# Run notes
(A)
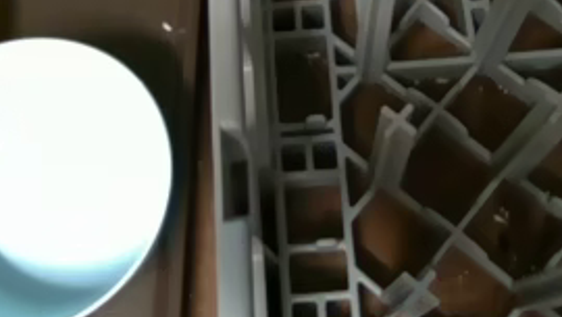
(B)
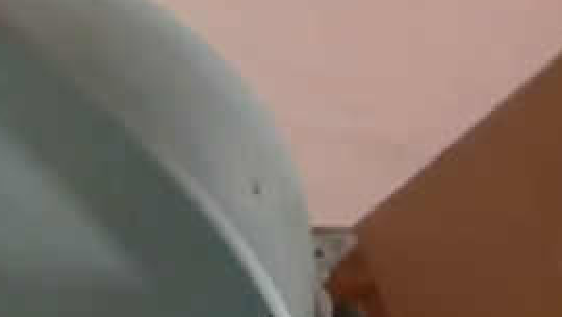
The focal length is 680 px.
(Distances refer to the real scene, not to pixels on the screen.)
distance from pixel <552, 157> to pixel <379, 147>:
14 cm
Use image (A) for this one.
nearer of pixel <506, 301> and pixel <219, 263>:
pixel <219, 263>
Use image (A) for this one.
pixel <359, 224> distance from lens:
29 cm
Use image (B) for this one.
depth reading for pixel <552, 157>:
56 cm
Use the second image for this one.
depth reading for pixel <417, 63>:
50 cm
